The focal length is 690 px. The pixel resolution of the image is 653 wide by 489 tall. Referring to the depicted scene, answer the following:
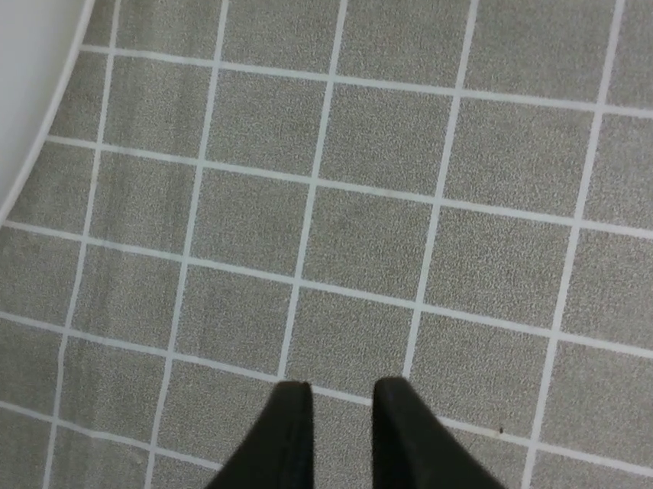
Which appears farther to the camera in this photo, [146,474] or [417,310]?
[146,474]

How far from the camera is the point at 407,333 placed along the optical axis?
262 mm

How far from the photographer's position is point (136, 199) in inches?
11.43

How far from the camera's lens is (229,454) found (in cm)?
28.0

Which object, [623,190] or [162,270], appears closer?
[623,190]

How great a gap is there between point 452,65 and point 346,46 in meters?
0.041

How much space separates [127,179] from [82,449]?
11.8 cm

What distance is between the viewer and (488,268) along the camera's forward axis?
25.5cm

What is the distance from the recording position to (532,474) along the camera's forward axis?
0.251 metres

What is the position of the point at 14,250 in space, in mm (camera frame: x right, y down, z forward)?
(-138, 3, 305)

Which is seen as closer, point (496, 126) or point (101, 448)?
point (496, 126)

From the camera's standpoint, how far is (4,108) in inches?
11.84

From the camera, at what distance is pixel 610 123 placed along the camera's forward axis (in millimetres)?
244

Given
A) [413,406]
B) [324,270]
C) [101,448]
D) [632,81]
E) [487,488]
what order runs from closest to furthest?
[487,488] → [413,406] → [632,81] → [324,270] → [101,448]

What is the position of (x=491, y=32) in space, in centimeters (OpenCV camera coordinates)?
(6.0, -7.7, 25.4)

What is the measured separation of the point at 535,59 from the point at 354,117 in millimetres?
68

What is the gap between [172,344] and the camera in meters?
0.287

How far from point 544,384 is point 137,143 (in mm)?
187

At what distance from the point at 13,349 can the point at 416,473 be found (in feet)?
0.881

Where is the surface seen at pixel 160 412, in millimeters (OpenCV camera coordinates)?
(-69, 70, 288)

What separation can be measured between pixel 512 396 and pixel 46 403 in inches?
7.76

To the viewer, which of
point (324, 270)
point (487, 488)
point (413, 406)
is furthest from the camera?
point (324, 270)

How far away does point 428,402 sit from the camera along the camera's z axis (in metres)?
0.260
